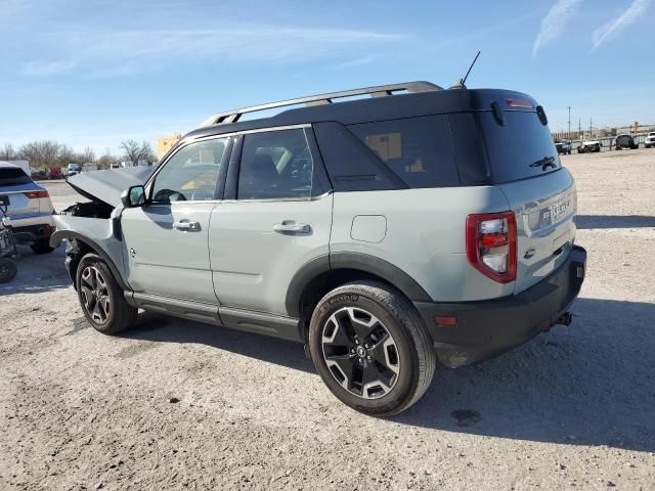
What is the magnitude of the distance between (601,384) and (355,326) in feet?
5.78

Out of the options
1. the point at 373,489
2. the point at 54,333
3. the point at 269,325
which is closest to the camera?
the point at 373,489

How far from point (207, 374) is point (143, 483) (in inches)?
51.2

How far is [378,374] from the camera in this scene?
3049mm

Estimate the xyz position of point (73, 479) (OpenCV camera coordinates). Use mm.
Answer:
(-1378, 1267, 2684)

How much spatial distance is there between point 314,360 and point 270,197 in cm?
116

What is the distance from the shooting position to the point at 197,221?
3816mm

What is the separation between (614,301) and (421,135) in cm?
340

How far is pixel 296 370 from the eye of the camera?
388 centimetres

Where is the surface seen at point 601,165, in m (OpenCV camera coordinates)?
(15.63, -4.59, 28.28)

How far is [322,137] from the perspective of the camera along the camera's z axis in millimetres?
3230

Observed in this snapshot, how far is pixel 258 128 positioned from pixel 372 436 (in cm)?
224

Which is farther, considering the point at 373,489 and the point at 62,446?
the point at 62,446

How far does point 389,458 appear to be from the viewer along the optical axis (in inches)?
107

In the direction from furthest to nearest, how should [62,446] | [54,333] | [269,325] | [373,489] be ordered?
[54,333], [269,325], [62,446], [373,489]

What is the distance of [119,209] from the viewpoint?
177 inches

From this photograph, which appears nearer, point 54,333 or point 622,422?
point 622,422

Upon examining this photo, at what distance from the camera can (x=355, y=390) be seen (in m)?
3.17

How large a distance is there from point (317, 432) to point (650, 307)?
11.9ft

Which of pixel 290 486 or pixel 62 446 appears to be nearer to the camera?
pixel 290 486

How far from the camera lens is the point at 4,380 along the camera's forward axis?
13.2 feet

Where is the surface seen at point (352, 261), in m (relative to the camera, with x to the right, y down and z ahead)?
(0.15, 0.10, 3.00)

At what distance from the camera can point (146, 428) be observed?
10.3 feet
